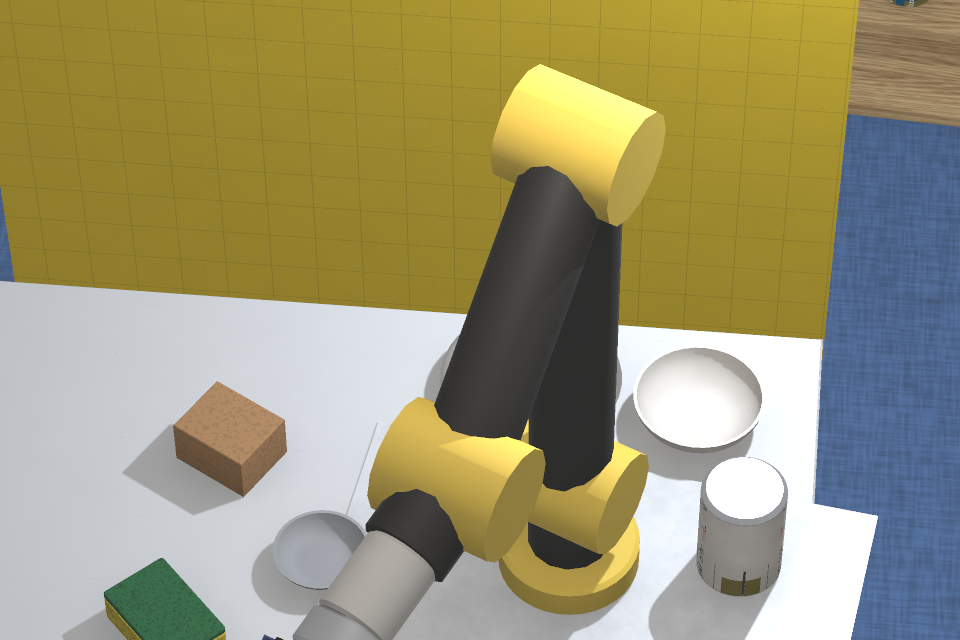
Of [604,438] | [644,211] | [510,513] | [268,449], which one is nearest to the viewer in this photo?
[510,513]

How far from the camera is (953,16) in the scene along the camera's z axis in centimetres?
460.8

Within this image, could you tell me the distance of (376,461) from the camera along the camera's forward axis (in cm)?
280.9

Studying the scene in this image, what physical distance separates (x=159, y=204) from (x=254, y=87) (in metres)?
0.21

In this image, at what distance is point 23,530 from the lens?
330.4 centimetres

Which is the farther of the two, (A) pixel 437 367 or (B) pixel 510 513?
(A) pixel 437 367

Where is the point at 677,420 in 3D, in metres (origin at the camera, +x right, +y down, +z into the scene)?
(0.178, 0.090, 3.375)

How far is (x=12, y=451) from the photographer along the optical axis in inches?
132.31

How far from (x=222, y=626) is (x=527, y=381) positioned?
499 millimetres

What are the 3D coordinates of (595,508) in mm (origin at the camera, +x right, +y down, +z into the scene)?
(96, 157, 3134)

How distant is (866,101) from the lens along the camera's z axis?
472.0 cm

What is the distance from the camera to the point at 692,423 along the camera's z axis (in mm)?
3372

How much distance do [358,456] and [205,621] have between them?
0.24m

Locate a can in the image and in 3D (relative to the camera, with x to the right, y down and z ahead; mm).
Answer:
(741, 526), at (221, 174, 3169)

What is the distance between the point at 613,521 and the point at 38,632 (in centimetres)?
50.7

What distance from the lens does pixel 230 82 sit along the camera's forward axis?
3577 mm

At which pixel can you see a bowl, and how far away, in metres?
[699,398], 3.391 metres

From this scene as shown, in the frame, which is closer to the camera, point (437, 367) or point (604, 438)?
point (604, 438)

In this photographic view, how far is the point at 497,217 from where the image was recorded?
368.8cm
